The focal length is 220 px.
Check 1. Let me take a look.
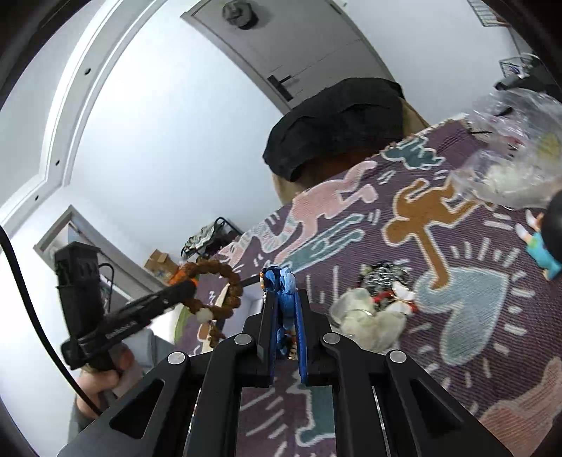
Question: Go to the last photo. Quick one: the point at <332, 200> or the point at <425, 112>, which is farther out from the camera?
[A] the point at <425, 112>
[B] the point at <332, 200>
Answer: A

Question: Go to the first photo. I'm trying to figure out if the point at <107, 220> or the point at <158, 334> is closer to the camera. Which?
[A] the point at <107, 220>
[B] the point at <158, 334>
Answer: A

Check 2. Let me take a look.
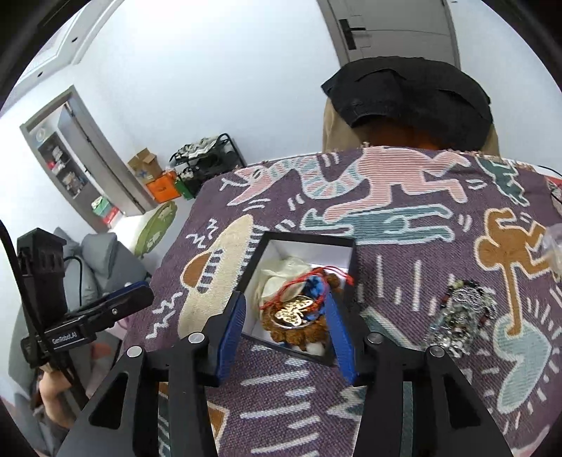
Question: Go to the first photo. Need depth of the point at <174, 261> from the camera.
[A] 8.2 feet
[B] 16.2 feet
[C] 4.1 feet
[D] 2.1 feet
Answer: A

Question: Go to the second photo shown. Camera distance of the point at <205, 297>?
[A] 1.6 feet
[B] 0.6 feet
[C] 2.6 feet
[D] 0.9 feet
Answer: D

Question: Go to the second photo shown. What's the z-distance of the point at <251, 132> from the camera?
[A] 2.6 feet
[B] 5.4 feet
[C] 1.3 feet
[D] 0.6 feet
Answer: B

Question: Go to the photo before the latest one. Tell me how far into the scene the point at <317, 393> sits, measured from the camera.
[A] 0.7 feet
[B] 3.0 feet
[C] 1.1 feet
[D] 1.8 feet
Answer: A

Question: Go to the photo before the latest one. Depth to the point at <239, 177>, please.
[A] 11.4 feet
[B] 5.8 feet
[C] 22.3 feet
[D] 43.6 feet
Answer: B

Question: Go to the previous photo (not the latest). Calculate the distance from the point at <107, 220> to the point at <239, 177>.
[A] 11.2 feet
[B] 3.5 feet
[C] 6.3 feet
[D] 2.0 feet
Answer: C

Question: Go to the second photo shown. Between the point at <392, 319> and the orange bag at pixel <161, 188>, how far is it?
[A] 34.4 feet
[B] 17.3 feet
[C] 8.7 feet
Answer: C

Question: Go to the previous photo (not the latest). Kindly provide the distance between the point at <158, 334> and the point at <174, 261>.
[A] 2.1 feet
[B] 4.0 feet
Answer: B

